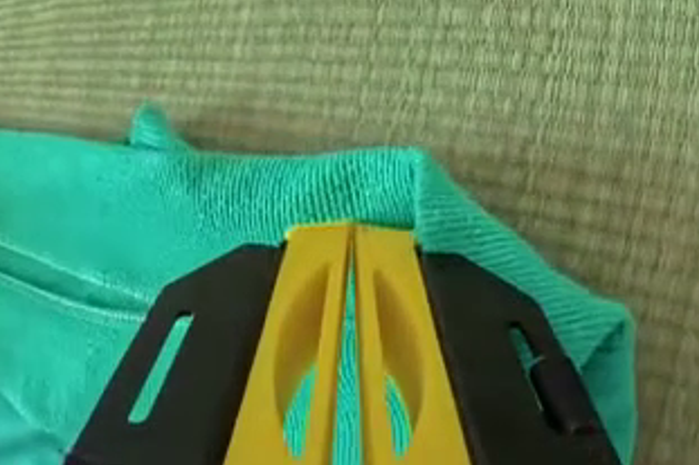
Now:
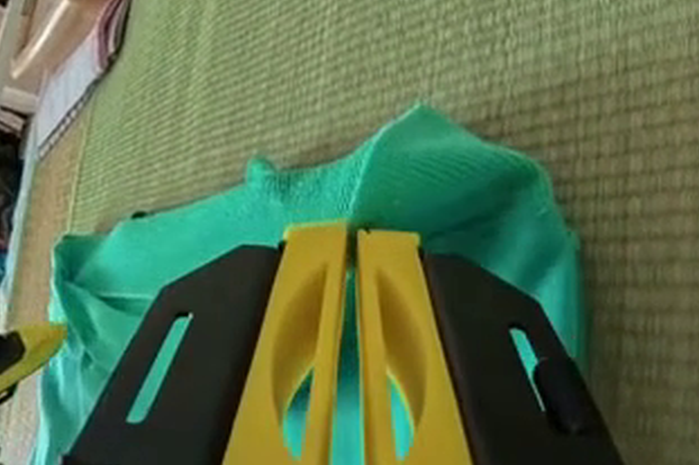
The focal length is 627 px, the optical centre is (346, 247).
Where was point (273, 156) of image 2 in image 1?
[162, 98]
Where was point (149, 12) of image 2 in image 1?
out of view
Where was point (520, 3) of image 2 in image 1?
[574, 12]
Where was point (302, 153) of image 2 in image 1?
[206, 108]
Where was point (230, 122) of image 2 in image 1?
[99, 27]
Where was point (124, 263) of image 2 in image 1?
out of view
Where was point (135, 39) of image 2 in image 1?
out of view
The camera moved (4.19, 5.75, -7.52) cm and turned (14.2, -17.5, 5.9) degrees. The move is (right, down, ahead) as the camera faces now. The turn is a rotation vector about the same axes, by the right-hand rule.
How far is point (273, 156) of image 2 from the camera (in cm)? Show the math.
Same point in image 1: (162, 98)
Lens distortion: too large to triangulate
Depth: about 34.8 cm
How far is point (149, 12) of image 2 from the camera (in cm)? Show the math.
Same point in image 1: out of view, so can't triangulate
Depth: about 57.4 cm
